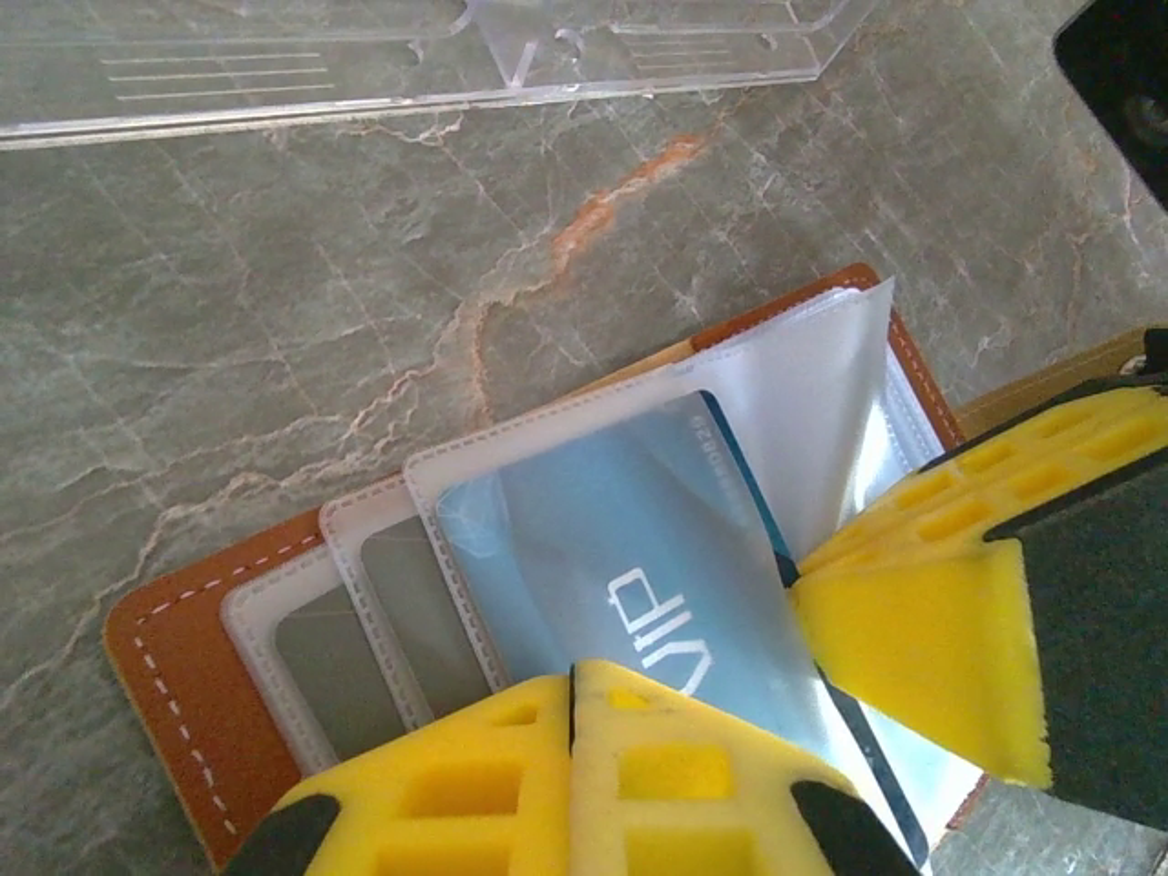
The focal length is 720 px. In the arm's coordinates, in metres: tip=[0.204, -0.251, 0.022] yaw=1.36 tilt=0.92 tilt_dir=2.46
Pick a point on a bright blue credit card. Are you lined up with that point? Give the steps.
Bright blue credit card: at (623, 546)
Where the gripper would land if lowered vertically: (535, 704)
Gap right in the picture ≈ 0.009 m
Gap up in the picture ≈ 0.022 m
Picture right, in the arm's axes = (cos(yaw), sin(yaw)) = (cos(1.36), sin(1.36)) = (0.209, 0.978)
Picture up, in the arm's axes = (-sin(yaw), cos(yaw)) = (-0.978, 0.209)
Move = gap right · picture right + gap up · picture up = 0.009 · (0.209, 0.978) + 0.022 · (-0.978, 0.209) = (-0.020, 0.013) m
Goal = tip + move = (0.204, -0.251) + (-0.020, 0.013) = (0.184, -0.238) m
Length of the move = √((-0.020)² + 0.013²) = 0.024 m
Lined up (within 0.02 m)? 0.024 ≥ 0.02, so no
